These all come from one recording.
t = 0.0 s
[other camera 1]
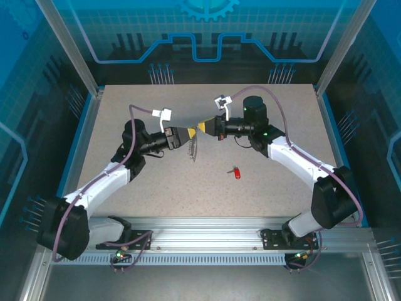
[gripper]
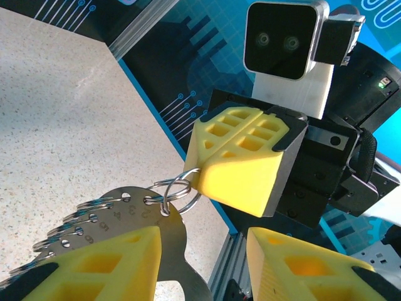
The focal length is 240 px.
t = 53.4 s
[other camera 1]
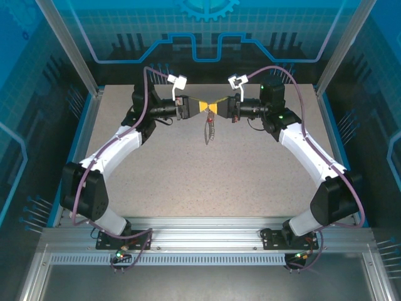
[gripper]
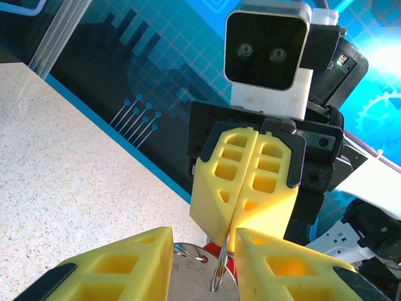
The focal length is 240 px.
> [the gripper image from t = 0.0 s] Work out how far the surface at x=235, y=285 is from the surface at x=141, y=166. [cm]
36.6
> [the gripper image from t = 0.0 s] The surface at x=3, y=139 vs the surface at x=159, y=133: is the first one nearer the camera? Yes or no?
yes
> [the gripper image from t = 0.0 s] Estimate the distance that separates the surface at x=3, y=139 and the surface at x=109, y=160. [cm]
17.9
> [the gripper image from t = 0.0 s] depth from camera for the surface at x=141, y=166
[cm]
56.5
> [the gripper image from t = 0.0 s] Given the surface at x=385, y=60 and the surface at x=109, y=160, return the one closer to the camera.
surface at x=385, y=60
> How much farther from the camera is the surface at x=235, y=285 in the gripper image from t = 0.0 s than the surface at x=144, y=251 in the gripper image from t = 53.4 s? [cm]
51.9
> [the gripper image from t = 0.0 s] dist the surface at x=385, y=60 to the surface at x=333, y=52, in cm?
8.4
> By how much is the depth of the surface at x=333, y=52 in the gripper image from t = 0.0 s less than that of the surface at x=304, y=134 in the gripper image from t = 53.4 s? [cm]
2.2
